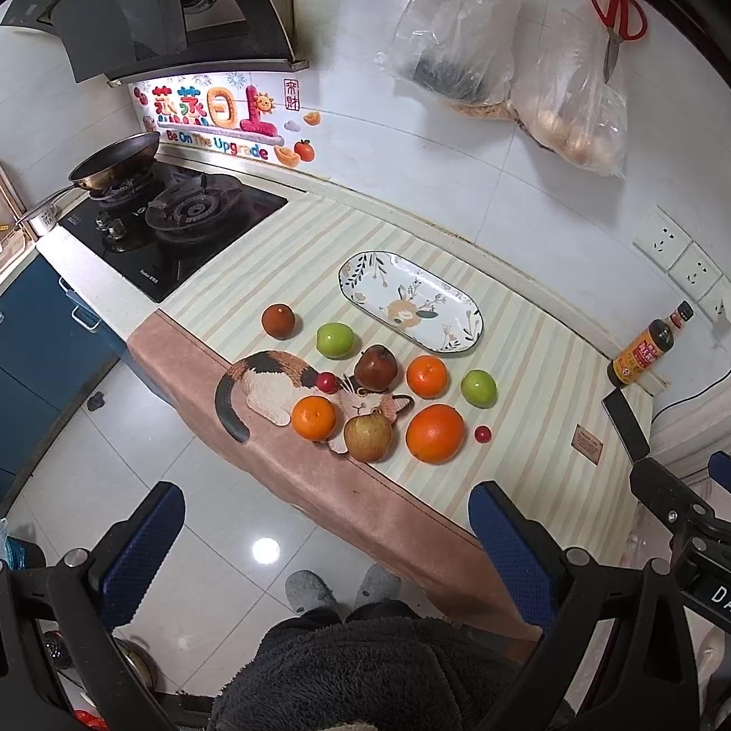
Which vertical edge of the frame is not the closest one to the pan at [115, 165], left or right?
right
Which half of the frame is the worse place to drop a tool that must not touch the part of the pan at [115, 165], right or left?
left
